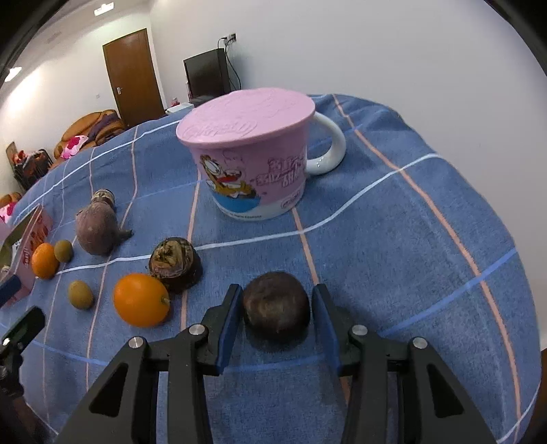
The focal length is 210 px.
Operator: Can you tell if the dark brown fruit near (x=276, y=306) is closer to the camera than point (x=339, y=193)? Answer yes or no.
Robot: yes
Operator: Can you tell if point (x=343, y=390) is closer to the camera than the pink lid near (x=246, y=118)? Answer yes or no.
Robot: yes
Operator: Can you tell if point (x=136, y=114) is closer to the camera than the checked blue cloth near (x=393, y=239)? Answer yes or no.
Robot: no
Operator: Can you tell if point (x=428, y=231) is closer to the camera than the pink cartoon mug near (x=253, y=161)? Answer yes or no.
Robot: yes
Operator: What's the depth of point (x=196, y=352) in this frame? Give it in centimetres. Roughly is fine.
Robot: roughly 6 cm
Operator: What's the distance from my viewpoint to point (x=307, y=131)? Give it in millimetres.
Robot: roughly 128 mm
